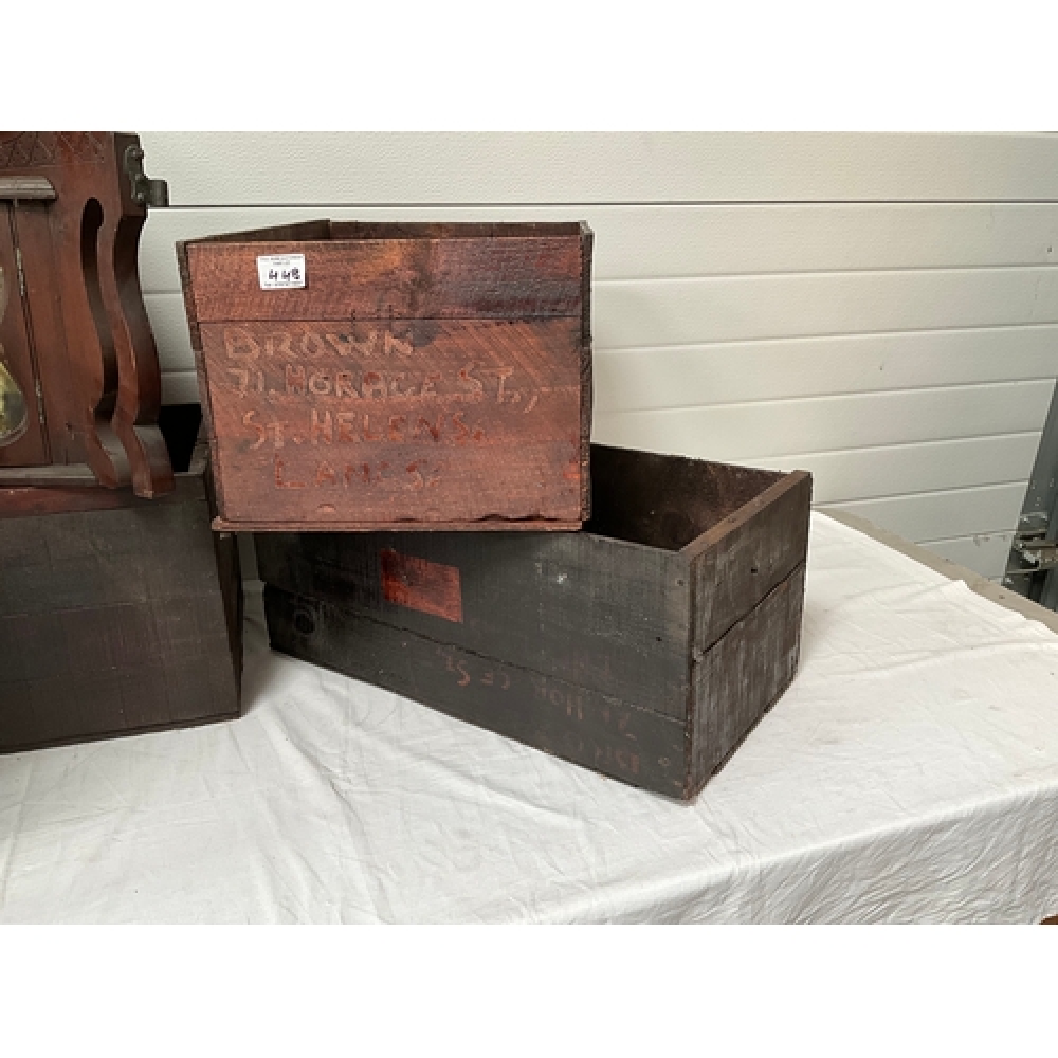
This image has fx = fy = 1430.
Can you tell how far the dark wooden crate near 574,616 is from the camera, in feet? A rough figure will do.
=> About 4 ft.
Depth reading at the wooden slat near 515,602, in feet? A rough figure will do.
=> About 4 ft.
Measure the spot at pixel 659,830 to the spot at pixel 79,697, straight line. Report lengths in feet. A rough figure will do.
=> About 2 ft.
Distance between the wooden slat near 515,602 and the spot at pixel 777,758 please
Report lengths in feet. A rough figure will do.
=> About 1 ft.
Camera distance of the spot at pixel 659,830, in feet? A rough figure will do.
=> About 4 ft.
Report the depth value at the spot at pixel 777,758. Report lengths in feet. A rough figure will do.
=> About 4 ft.
